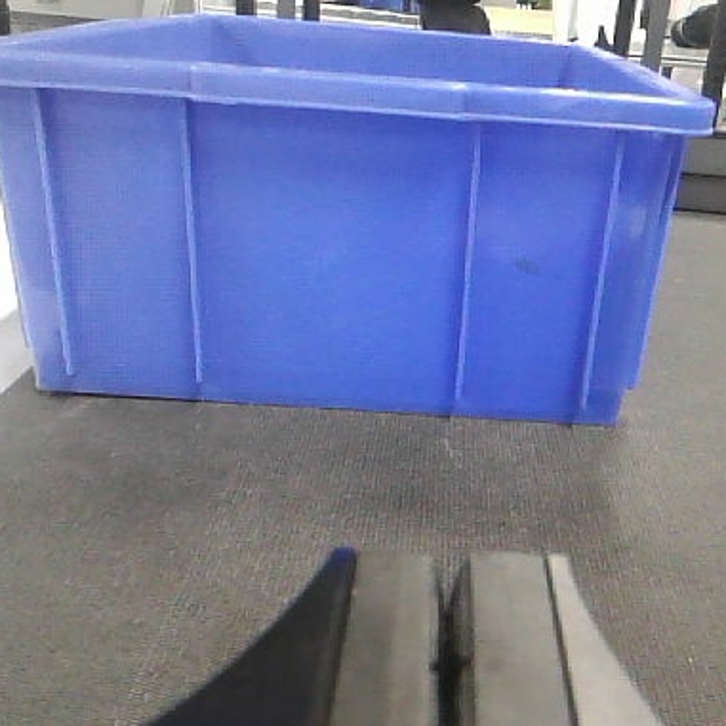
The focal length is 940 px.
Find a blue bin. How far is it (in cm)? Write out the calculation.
Location: (265, 210)
Edge pixels: (3, 195), (665, 235)
Span in the image = √((665 − 3)² + (235 − 195)²) = 663 px
True span ≈ 32.0 cm
Distance = focal length × true span / span in the image = 940 × 32.0 / 663 = 45.4 cm
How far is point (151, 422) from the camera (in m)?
0.48
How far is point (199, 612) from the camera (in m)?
0.34
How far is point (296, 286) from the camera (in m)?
0.47
